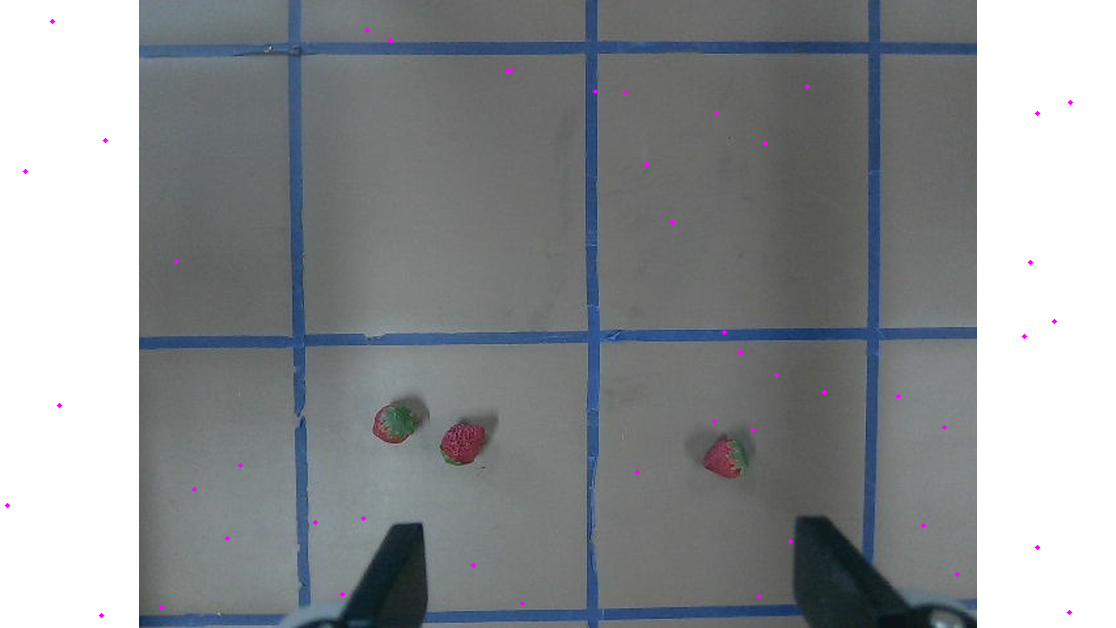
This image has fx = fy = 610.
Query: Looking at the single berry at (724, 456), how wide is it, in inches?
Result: 1.3
